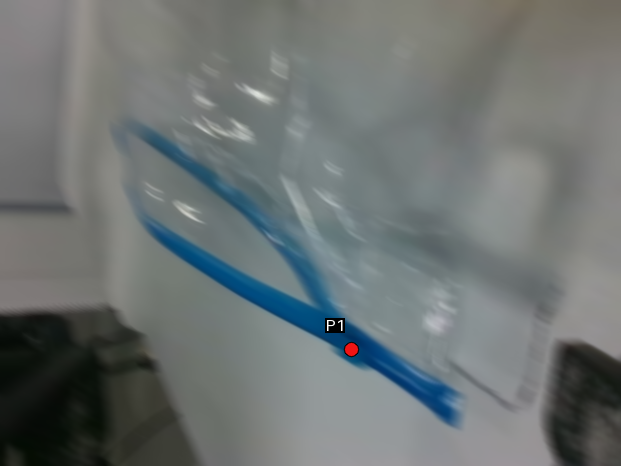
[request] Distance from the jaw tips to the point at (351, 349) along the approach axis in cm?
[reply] 6.3
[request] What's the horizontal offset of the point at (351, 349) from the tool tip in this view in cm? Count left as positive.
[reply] -1.0
